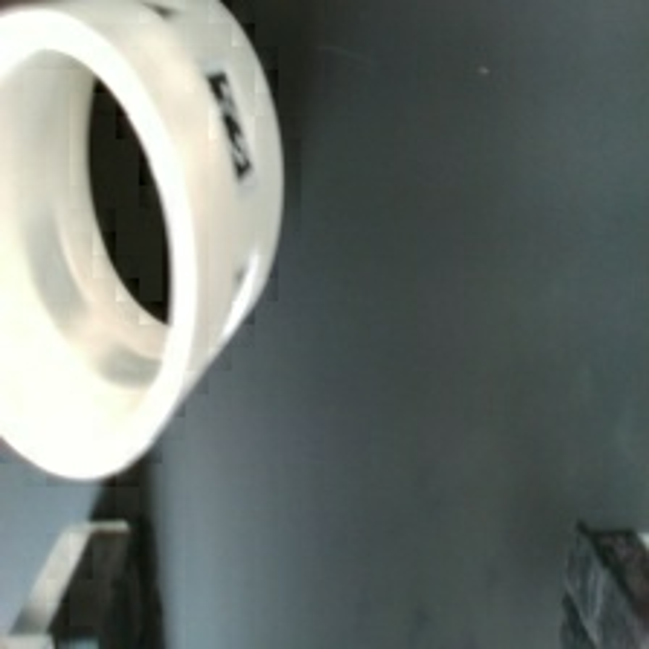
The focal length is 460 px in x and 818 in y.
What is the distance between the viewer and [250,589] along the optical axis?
0.770 ft

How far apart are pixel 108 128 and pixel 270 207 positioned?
7.6 cm

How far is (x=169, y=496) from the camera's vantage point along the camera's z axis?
226mm

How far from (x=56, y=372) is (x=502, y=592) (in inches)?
8.30

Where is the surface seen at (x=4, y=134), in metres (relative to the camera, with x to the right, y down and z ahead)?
(-0.089, -0.028, 0.125)

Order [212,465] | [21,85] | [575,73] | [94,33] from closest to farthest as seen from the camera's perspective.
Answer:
[94,33], [21,85], [575,73], [212,465]

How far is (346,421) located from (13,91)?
150mm

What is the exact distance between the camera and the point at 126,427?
11.4 cm

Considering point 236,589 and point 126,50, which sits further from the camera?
point 236,589

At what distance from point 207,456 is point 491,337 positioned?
14.0 centimetres

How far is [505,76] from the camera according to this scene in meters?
0.20

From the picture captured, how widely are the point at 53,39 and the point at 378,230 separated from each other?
13.8cm

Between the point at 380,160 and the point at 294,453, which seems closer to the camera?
the point at 380,160

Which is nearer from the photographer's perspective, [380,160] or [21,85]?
[21,85]

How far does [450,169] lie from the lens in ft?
0.67

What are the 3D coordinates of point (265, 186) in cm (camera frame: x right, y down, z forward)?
(-2.4, -2.8, 17.4)

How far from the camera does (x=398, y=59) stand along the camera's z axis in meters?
0.20

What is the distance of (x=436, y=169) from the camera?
0.20 metres

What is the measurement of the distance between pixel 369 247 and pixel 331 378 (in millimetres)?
40

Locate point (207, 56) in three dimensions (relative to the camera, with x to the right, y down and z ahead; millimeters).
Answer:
(-38, -46, 143)

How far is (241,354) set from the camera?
0.22 meters

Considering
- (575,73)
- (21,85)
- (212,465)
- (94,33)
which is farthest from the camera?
(212,465)

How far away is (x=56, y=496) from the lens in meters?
0.23
